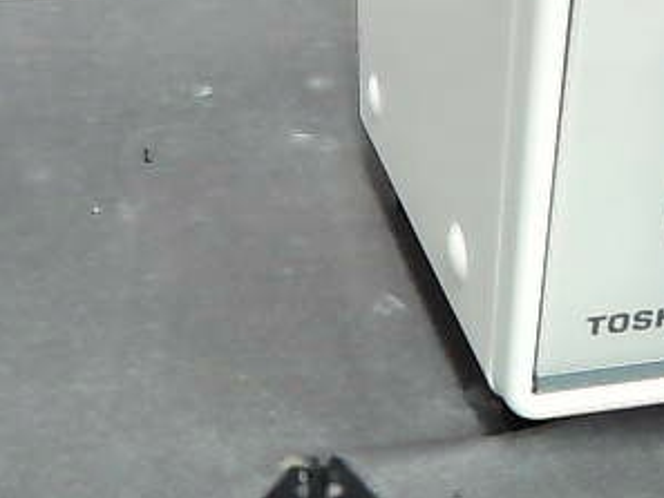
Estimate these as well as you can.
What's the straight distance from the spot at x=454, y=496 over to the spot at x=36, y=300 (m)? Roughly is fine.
0.18
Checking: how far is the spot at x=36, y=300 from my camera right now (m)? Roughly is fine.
0.38
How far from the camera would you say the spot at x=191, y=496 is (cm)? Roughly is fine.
29
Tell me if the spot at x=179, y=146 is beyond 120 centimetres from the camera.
no
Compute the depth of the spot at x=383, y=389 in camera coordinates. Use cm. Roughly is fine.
33
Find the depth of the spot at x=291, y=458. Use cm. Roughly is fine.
30
